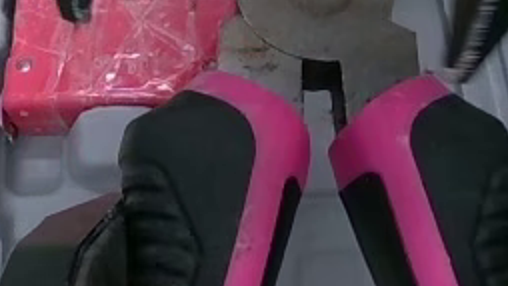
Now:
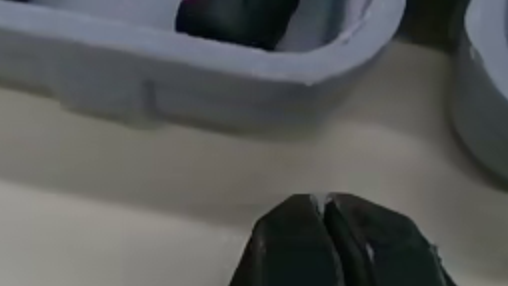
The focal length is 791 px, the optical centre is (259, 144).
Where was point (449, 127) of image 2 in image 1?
out of view
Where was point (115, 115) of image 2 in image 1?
out of view
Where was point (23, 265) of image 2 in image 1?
out of view
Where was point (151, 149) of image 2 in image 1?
out of view
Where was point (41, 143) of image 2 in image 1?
out of view
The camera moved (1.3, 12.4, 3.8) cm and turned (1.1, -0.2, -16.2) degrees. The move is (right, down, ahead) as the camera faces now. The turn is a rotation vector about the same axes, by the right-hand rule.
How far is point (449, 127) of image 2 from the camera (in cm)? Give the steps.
In image 1: out of view, so can't triangulate
Depth ≈ 11.1 cm
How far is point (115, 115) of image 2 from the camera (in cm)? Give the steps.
In image 1: out of view, so can't triangulate
Depth ≈ 10.5 cm
